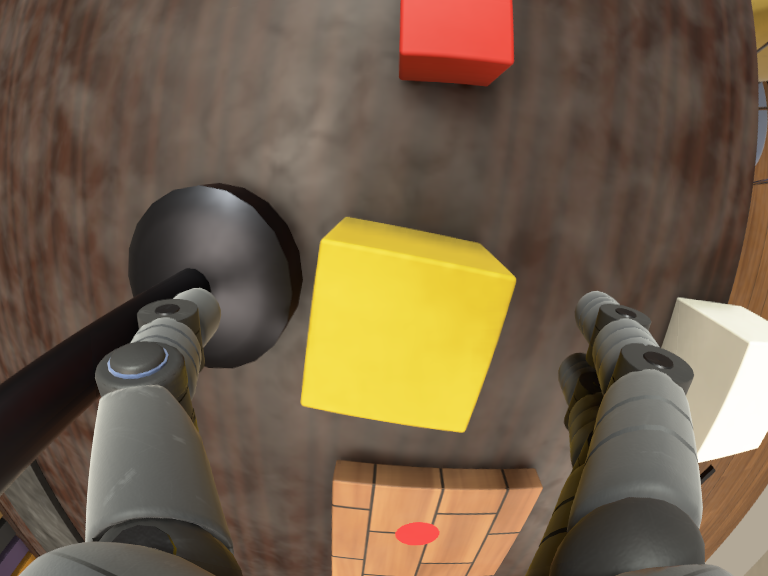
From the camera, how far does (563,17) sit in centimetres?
16.5

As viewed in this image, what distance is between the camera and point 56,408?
0.076 m

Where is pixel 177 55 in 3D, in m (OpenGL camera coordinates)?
(-0.129, 0.145, -0.178)

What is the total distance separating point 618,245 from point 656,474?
204mm

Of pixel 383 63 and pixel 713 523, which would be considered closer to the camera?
pixel 383 63

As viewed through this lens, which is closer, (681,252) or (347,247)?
(347,247)

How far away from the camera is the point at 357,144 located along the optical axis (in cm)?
19.5

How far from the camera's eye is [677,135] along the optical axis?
0.594 feet

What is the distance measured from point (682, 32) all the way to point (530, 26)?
0.407ft

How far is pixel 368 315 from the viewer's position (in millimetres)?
151

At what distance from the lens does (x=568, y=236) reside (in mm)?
207

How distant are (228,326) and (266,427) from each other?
4.18 inches

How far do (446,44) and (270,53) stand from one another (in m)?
0.107

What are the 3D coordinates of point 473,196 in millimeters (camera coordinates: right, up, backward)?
(50, 51, -202)

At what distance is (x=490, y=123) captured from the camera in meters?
0.189

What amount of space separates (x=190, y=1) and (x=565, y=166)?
255 millimetres

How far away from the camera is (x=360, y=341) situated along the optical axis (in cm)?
15.4

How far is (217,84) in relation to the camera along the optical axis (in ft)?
0.606

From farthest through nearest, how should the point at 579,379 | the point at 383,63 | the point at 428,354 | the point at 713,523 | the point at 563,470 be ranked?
the point at 713,523
the point at 563,470
the point at 383,63
the point at 428,354
the point at 579,379

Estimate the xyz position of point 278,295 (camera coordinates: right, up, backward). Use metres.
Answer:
(-0.055, -0.004, -0.191)

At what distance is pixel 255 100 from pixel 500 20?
5.43 inches

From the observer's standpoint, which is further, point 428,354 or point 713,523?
point 713,523

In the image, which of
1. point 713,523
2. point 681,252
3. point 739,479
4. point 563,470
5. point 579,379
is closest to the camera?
point 579,379
